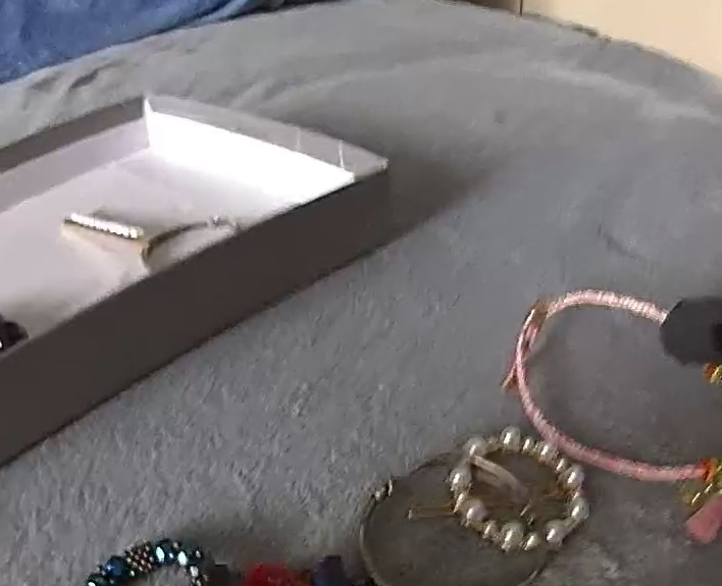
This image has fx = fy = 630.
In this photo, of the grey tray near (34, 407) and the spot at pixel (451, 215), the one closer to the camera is the grey tray near (34, 407).
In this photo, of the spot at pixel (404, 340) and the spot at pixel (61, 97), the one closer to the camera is the spot at pixel (404, 340).
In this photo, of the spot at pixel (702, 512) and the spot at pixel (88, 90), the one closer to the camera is the spot at pixel (702, 512).
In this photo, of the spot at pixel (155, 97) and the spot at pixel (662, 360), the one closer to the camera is the spot at pixel (662, 360).
